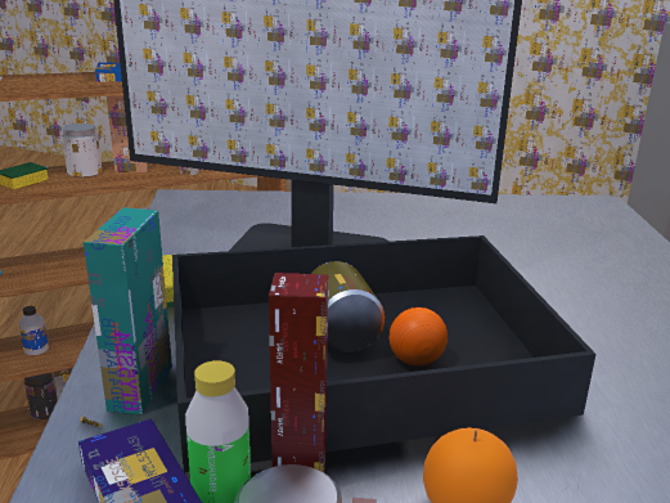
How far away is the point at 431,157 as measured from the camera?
968 millimetres

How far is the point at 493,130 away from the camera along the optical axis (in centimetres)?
93.3

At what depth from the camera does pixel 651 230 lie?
120.7cm

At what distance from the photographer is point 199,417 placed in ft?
1.904

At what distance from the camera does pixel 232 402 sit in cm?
58.4

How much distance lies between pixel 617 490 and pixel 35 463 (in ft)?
1.709

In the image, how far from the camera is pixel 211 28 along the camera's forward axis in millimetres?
975

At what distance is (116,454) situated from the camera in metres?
0.650

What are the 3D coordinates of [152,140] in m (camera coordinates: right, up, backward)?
(-0.251, 0.153, -1.062)

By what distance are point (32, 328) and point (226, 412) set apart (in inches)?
61.59

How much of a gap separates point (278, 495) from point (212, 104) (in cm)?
58.9

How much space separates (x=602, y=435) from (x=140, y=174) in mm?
1482

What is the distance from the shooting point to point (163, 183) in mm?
1892

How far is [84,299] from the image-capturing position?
2807mm

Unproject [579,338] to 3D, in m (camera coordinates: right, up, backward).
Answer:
(0.252, -0.090, -0.740)

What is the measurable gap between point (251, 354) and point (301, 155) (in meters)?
0.305

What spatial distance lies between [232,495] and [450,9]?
607mm

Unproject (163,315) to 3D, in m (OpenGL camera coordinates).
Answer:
(-0.174, -0.066, -0.782)
